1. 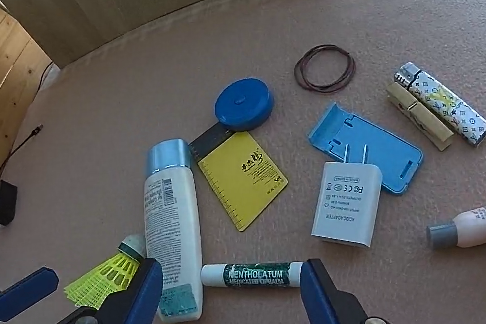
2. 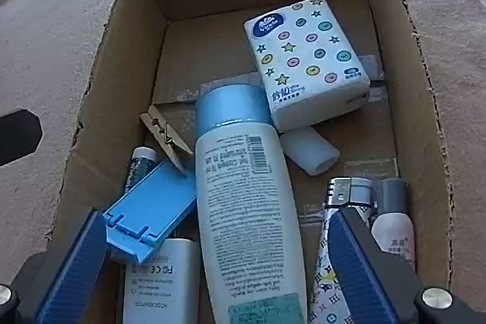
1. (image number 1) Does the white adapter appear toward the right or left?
right
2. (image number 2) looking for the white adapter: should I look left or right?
left
